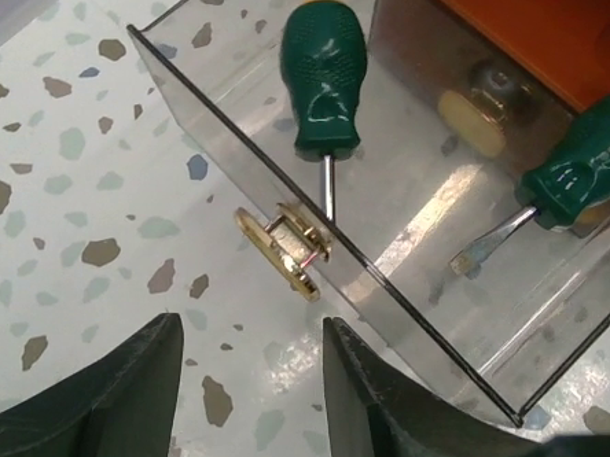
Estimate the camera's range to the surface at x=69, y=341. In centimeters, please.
I'd estimate 27.3 centimeters.
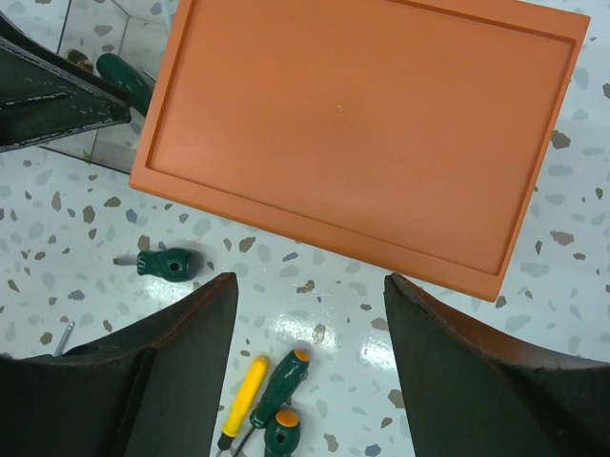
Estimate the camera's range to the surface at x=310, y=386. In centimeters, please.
I'd estimate 37.1 centimeters.
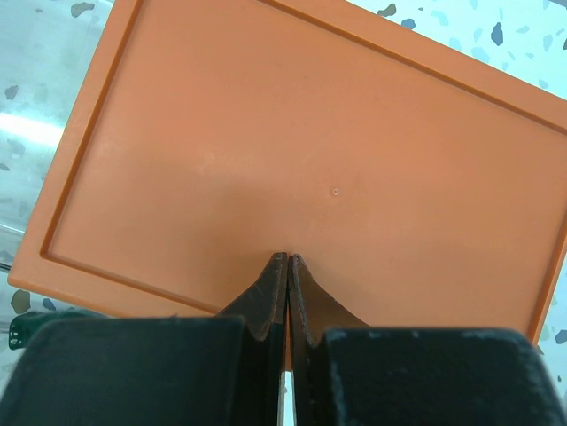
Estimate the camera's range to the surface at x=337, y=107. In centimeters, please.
I'd estimate 15.4 centimeters.
